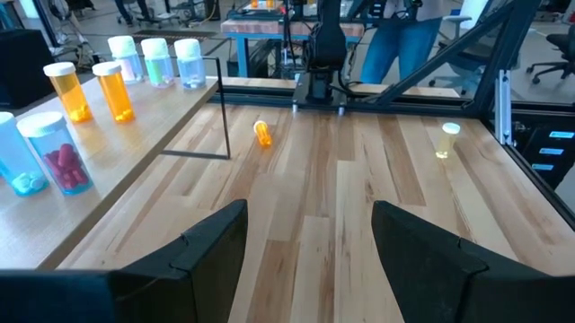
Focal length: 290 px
Can you tell how far the spot at (124, 39) is from the camera?
40.9 cm
How far away from the viewer does the spot at (206, 45) sit?
375.5 cm
how far the spot at (488, 158) from the spot at (342, 269)
38.2 cm
Can you estimate how far the spot at (206, 45) is from the spot at (75, 204)?
396.7 cm
In this picture, how far from the camera is the spot at (267, 274)?
34.0 cm
